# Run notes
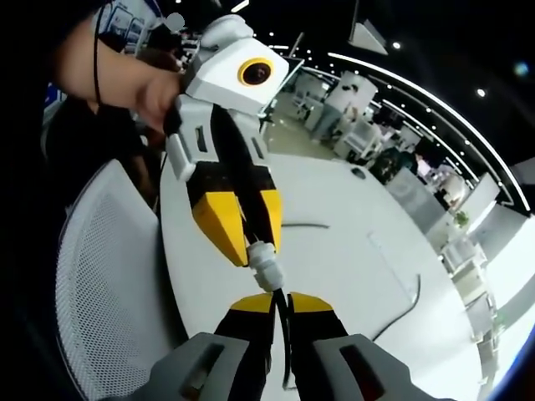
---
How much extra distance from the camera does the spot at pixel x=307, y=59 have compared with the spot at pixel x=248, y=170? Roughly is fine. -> 3.90 m
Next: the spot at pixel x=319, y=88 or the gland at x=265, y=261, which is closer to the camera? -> the gland at x=265, y=261
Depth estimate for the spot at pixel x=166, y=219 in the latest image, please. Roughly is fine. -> 0.32 m
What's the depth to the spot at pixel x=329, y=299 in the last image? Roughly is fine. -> 0.33 m
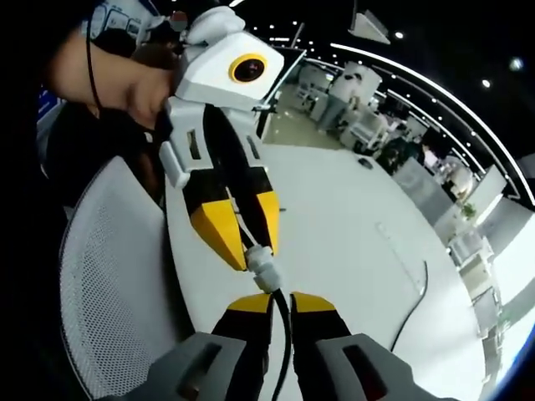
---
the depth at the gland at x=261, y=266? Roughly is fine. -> 0.11 m
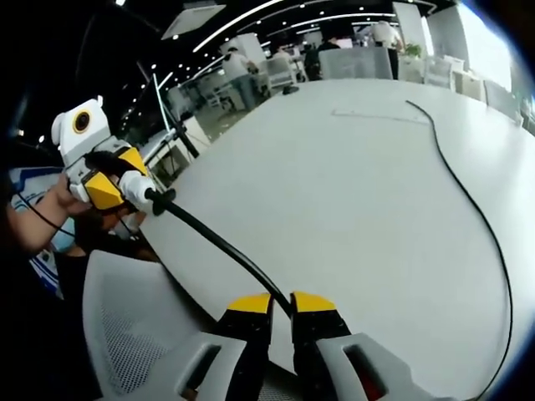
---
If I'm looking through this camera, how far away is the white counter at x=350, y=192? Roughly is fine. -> 0.26 m
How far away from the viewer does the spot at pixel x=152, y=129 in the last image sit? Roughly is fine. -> 0.59 m
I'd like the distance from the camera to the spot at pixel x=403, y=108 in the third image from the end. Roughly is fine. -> 3.65 m
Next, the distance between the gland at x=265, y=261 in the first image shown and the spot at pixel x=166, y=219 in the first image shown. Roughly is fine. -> 0.30 m
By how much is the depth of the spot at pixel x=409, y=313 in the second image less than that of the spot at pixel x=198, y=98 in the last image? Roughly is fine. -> 3.92 m
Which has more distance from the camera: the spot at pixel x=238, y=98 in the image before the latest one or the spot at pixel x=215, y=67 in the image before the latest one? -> the spot at pixel x=238, y=98 in the image before the latest one
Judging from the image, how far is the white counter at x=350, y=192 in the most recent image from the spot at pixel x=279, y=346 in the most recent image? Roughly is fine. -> 0.24 m
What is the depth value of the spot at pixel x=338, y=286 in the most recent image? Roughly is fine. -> 0.18 m
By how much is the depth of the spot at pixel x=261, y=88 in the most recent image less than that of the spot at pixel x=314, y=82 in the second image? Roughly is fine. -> 0.75 m
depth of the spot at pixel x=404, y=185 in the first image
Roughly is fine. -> 0.94 m
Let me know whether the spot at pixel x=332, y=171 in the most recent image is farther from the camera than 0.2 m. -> yes
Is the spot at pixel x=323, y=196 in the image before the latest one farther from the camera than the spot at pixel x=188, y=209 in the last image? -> yes
